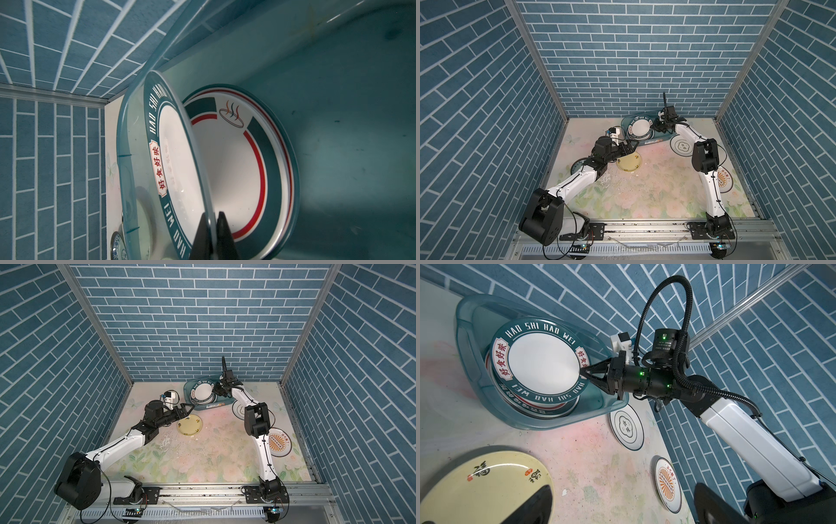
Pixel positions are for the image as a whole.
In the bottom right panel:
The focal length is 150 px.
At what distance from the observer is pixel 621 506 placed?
0.38m

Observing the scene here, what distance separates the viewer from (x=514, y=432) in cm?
27.0

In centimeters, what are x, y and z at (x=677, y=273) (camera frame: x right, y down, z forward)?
(16.0, -36.0, 43.1)

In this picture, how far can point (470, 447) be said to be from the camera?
0.717 ft

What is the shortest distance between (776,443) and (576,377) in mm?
376

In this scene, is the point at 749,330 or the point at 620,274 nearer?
the point at 620,274

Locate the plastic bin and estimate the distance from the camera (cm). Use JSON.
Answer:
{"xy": [472, 353], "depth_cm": 19.8}

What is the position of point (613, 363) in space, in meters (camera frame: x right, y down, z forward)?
(-0.020, -0.070, 0.278)

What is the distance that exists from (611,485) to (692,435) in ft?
1.65

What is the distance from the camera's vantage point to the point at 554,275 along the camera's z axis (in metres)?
0.34

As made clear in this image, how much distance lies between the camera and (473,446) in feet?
0.73

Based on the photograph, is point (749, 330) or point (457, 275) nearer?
point (457, 275)

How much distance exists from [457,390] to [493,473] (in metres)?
0.14

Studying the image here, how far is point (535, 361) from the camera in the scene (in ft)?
0.94

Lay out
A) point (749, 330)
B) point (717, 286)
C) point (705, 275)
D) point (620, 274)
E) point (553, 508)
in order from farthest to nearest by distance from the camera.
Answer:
1. point (749, 330)
2. point (717, 286)
3. point (705, 275)
4. point (620, 274)
5. point (553, 508)

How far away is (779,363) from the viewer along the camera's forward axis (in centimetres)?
54.2

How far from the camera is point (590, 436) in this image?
397 millimetres

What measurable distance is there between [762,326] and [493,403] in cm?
87.6
